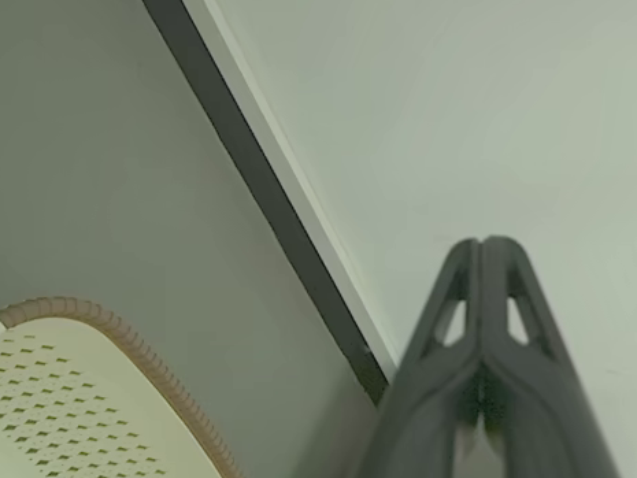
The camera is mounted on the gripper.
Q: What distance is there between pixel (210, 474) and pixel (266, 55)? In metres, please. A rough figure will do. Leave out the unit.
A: 0.38
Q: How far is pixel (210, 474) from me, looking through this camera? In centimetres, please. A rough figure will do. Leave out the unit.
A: 53
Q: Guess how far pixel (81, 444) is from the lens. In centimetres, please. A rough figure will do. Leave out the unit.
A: 54
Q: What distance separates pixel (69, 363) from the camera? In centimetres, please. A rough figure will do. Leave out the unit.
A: 48
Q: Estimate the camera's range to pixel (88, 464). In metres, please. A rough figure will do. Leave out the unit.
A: 0.54
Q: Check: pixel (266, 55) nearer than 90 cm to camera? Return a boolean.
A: True
